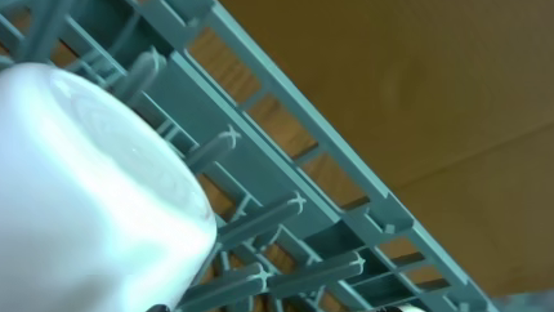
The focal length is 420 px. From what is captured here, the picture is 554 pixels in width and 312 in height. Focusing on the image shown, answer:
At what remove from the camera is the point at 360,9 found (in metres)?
0.373

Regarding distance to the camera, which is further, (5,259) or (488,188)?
(488,188)

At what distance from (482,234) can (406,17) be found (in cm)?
26.4

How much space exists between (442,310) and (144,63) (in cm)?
28.0

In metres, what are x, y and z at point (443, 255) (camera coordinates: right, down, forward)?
(0.119, 0.071, 0.296)

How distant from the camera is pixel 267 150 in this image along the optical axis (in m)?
0.282

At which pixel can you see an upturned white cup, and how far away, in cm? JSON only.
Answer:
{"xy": [45, 228], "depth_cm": 11.7}

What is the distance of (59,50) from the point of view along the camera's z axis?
27.0 cm

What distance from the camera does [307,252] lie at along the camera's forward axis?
1.062 ft

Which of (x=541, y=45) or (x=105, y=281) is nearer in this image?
(x=105, y=281)

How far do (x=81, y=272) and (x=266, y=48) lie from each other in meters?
0.343

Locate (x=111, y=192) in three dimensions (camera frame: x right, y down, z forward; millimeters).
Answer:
(-50, 11, 124)

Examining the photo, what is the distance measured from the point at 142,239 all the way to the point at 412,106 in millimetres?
337

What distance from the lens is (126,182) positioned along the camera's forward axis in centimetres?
13.0

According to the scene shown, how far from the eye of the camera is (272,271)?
0.964 feet

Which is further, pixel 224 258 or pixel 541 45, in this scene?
pixel 541 45

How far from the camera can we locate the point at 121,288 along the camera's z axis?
129mm

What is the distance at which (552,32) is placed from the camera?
329mm
